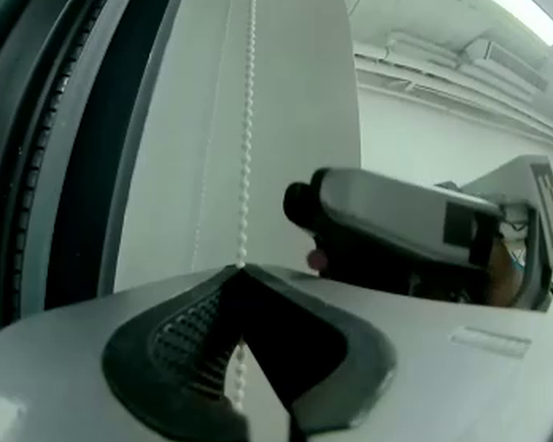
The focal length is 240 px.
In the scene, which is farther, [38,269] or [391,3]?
[391,3]

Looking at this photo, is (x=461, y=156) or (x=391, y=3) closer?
(x=391, y=3)

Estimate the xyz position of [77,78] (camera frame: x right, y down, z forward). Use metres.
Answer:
(-0.149, -0.098, 0.119)

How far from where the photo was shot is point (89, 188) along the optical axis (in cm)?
15.7

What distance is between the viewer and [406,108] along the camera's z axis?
7.232 feet

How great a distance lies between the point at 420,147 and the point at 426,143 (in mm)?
108

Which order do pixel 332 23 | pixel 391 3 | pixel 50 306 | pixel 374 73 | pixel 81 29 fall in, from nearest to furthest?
1. pixel 81 29
2. pixel 50 306
3. pixel 332 23
4. pixel 391 3
5. pixel 374 73

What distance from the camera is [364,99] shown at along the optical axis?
2095 millimetres

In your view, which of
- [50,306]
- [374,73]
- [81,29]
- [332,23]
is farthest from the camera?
[374,73]

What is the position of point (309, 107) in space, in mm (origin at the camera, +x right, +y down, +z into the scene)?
(37, -118, 235)

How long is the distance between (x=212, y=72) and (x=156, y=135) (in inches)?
3.62

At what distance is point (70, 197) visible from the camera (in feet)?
0.50

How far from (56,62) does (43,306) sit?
0.19 m

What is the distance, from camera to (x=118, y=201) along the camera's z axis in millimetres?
176

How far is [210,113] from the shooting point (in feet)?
0.70

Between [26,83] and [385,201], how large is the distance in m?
0.25

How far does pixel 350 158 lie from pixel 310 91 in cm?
8.5

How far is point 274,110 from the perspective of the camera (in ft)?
0.75

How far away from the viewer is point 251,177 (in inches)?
8.83

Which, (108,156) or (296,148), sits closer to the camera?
(108,156)

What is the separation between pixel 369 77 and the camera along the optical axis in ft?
6.45

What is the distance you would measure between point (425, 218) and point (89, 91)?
0.24 metres

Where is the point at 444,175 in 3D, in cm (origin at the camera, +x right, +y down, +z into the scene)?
(179.6, -38.5, 232.7)
